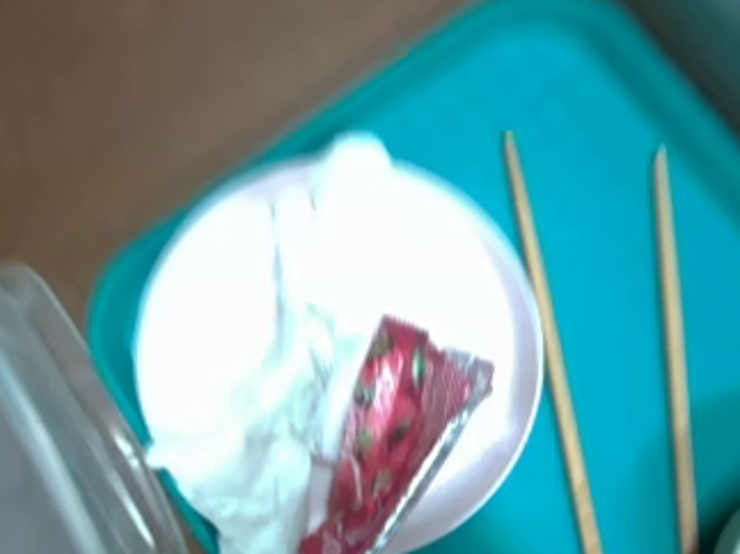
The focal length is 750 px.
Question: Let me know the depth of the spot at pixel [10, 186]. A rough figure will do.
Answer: Maybe 0.39 metres.

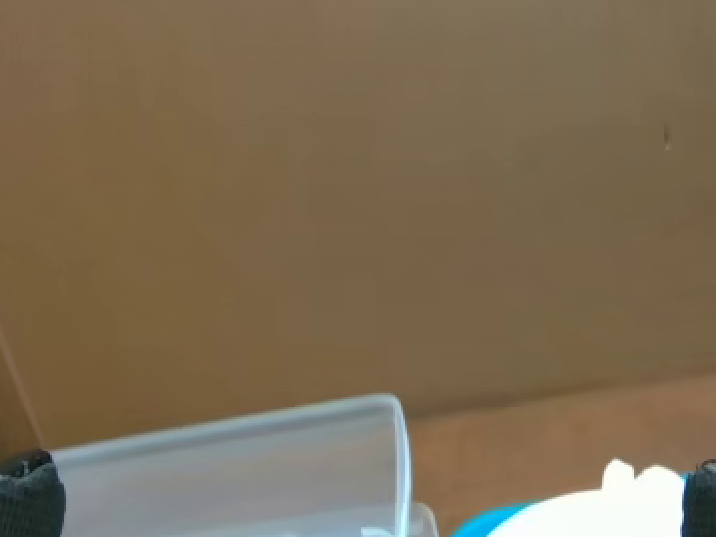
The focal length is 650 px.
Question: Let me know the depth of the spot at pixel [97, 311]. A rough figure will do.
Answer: Maybe 0.67 metres.

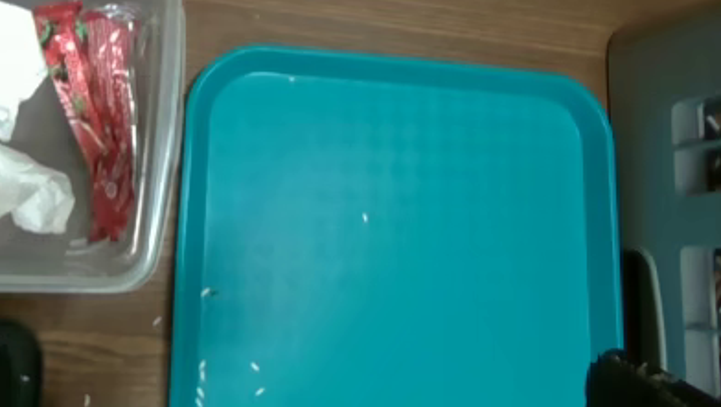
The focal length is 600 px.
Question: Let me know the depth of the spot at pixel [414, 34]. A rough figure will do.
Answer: Maybe 0.42 metres.

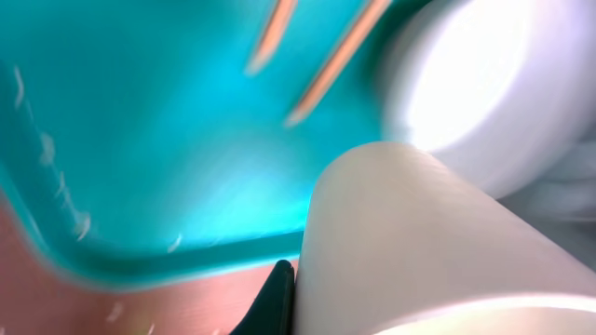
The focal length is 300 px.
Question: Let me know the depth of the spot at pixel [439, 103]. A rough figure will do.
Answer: Maybe 0.18 metres.

